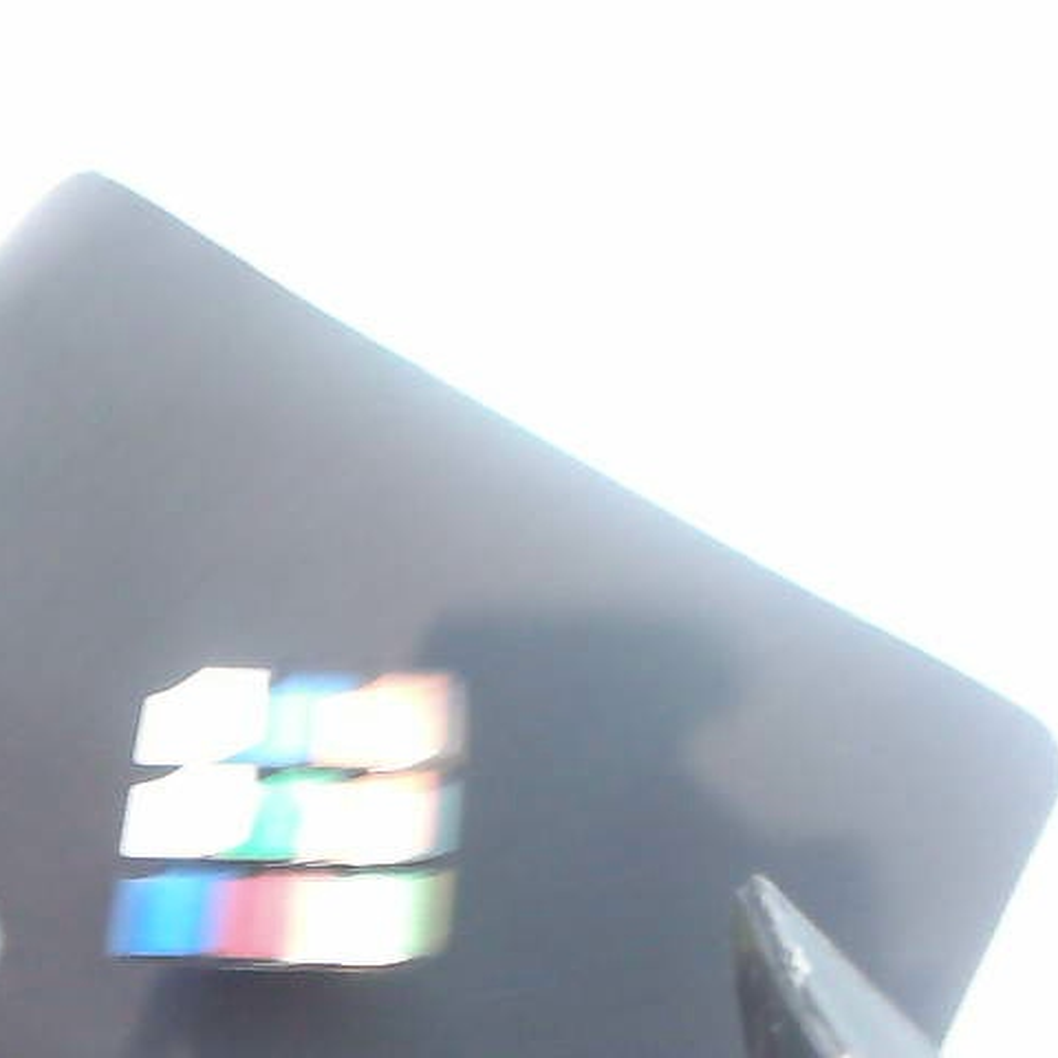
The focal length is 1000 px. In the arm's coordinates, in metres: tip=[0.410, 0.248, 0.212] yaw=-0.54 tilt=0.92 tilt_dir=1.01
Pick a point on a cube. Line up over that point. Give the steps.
Cube: pixel (296, 816)
Spot straight below the gripper: (412, 915)
Gap right in the image ~ -0.024 m
Gap up in the image ~ 0.019 m
Image right, in the arm's axes = (cos(yaw), sin(yaw)) = (cos(-0.54), sin(-0.54)) = (0.858, -0.514)
Image up, in the arm's axes = (-sin(yaw), cos(yaw)) = (0.514, 0.858)
Move = gap right * image right + gap up * image up = -0.024 * (0.858, -0.514) + 0.019 * (0.514, 0.858) = (-0.011, 0.029) m
Target = tip + move = (0.410, 0.248) + (-0.011, 0.029) = (0.399, 0.277) m
Length of the move = sqrt((-0.011)**2 + 0.029**2) = 0.031 m
Already lined up (within 0.02 m)? 0.031 >= 0.02, so no
